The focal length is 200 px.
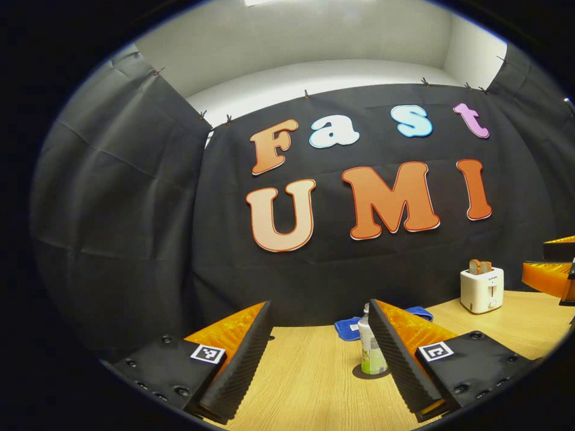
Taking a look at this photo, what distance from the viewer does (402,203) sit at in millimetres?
574

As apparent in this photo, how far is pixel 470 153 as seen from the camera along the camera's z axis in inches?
20.47

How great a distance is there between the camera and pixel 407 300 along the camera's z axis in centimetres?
53.0

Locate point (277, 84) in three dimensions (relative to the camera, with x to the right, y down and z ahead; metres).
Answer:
(-0.126, -1.103, 1.135)

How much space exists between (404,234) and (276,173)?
546mm

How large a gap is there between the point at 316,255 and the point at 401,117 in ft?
2.454

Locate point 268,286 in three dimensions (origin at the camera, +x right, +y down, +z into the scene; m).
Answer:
(-0.076, 0.287, 0.651)

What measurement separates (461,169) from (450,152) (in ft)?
0.322

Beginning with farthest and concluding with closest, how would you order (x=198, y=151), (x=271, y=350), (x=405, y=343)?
(x=198, y=151)
(x=271, y=350)
(x=405, y=343)

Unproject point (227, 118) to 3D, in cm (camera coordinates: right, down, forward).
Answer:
(-42.7, -73.0, 110.8)

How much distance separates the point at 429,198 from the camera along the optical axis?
1.817ft

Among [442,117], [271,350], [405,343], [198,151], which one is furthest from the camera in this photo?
[198,151]

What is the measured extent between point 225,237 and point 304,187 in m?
0.377

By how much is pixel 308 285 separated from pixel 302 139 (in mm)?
659

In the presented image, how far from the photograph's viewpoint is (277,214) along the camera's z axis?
2.288 ft

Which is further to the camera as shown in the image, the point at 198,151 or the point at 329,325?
the point at 198,151

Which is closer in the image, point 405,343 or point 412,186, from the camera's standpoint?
point 405,343

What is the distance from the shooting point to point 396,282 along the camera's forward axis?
1.806 feet

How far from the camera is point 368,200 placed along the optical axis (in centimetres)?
60.5

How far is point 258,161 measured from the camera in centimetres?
82.5

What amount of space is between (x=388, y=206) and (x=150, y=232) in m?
0.867

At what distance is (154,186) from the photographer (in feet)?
2.174
